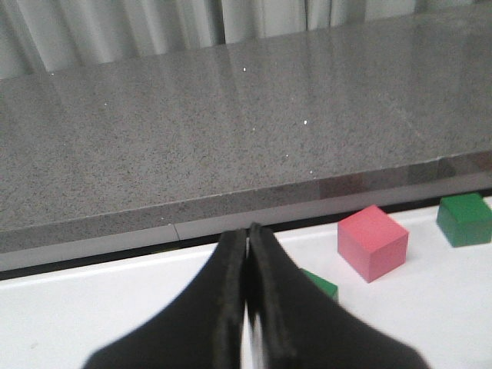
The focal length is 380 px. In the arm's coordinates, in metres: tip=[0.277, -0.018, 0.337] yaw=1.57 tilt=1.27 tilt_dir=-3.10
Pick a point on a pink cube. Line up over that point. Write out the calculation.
Pink cube: at (373, 241)
Where the gripper would land: below the image
Offset right in the image ≈ 0.127 m
Offset up in the image ≈ 0.233 m
Image right, in the arm's axes = (cos(yaw), sin(yaw)) = (cos(1.57), sin(1.57)) = (0.001, 1.000)
Image up, in the arm's axes = (-sin(yaw), cos(yaw)) = (-1.000, 0.001)
Move = offset right * image right + offset up * image up = 0.127 * (0.001, 1.000) + 0.233 * (-1.000, 0.001) = (-0.233, 0.127) m
New position = tip + move = (0.277, -0.018) + (-0.233, 0.127) = (0.044, 0.109) m
Distance to move = sqrt((-0.233)^2 + 0.127^2) = 0.265 m
Lined up before the move (within 0.02 m)? 0.265 >= 0.02, so no
